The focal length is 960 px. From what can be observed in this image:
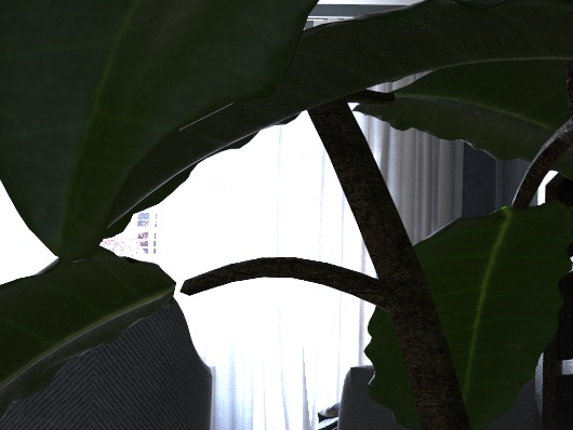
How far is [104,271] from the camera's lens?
29 centimetres

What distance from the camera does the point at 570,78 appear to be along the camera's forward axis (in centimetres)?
30

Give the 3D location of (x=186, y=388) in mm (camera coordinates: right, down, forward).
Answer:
(-254, 441, 2410)

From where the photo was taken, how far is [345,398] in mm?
2460

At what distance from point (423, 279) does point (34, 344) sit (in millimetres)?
128

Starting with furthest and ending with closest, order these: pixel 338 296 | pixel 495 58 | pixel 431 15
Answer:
1. pixel 338 296
2. pixel 495 58
3. pixel 431 15

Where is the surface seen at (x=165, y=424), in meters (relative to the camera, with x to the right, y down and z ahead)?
(-0.30, 0.52, 2.35)

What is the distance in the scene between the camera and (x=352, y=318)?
18.6 ft

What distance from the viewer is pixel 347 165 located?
329 mm

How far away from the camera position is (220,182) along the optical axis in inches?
230

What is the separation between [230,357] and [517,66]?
5.27 metres

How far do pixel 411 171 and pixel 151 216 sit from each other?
5.64ft

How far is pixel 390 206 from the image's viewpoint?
33cm

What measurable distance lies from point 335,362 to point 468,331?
5.34 metres

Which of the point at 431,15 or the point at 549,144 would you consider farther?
the point at 549,144

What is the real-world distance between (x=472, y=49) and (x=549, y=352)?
214 cm

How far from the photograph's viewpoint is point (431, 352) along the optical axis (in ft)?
1.02

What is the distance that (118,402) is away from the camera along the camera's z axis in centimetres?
228

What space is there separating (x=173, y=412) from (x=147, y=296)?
2125 mm

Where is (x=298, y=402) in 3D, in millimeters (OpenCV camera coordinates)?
(73, 1099, 5552)

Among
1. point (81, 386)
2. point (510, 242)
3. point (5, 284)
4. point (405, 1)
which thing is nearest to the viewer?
point (5, 284)

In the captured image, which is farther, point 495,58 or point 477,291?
point 477,291

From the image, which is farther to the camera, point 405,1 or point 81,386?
point 405,1
